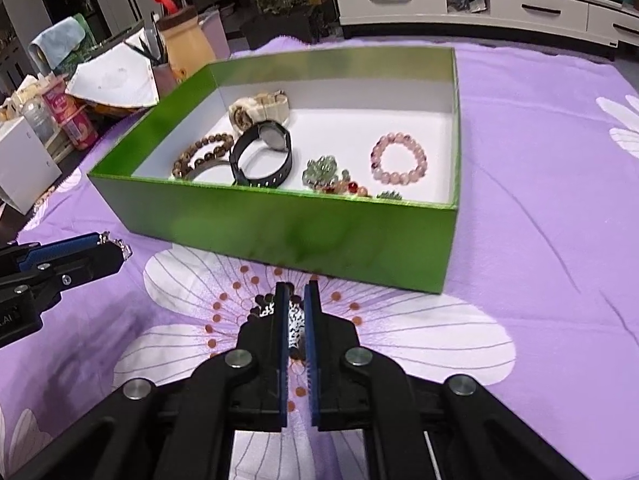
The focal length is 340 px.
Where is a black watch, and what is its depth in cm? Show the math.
Position in the image: (277, 138)
Endpoints: (229, 154), (292, 154)
Span in the image = 292 - 229 = 63 px
Real span ≈ 6.0 cm
Distance from the camera = focal length × real span / span in the image = 340 × 6.0 / 63 = 32.4 cm
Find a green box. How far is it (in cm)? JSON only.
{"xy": [398, 244], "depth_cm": 16.4}
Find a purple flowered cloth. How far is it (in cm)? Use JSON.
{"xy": [555, 165], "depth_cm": 22.7}
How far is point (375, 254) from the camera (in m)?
0.176
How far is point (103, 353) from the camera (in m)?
0.203
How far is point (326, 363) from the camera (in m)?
0.080
